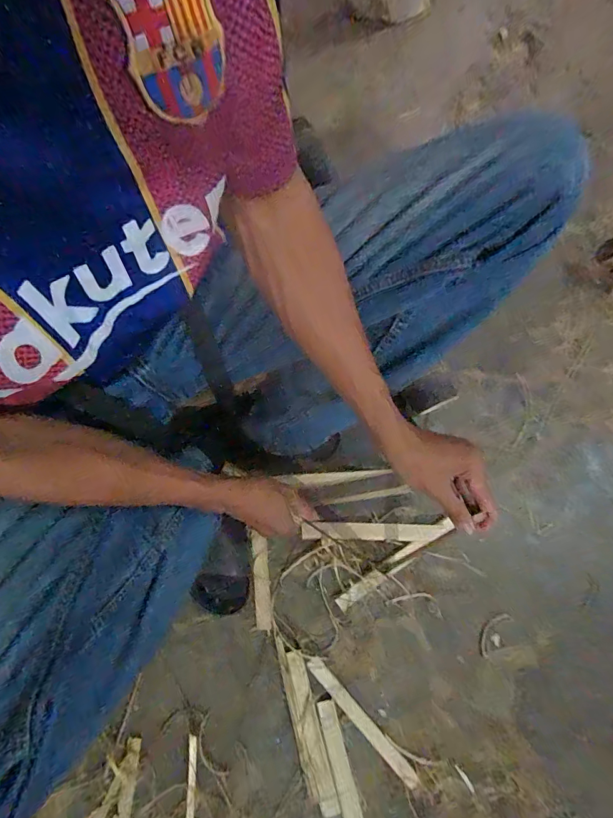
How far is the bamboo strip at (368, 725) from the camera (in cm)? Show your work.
Edges: (308, 657), (419, 787)
True size ~ 25.0 cm
Size in pixels = sqrt((419 - 308)**2 + (787 - 657)**2) = 171 px
Focal length ~ 410 px
Distance from the camera = focal length * true size / size in pixels = 410 * 25.0 / 171 = 59.9 cm
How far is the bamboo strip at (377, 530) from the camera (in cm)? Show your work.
Edges: (301, 533), (453, 529)
True size ~ 23.4 cm
Size in pixels = sqrt((453 - 301)**2 + (533 - 529)**2) = 152 px
Distance from the camera = focal length * true size / size in pixels = 410 * 23.4 / 152 = 63.1 cm
